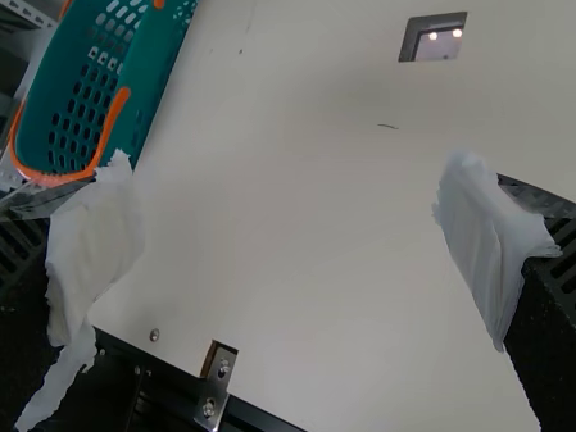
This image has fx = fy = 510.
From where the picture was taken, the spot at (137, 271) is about 63.1 centimeters away.
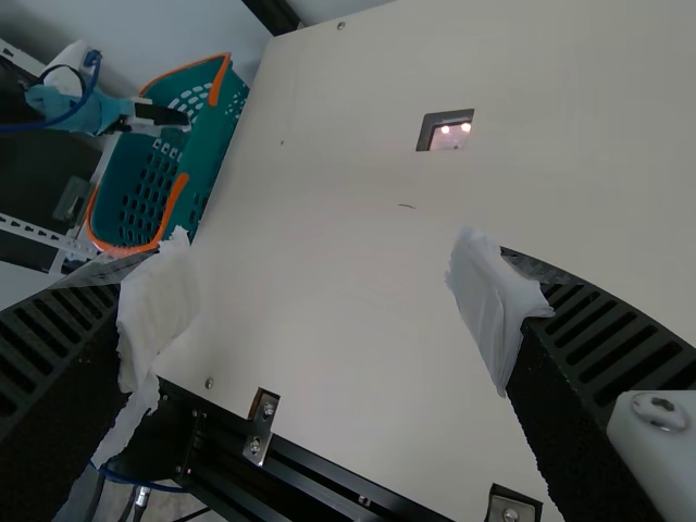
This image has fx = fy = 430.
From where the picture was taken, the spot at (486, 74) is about 48.3 centimeters away.
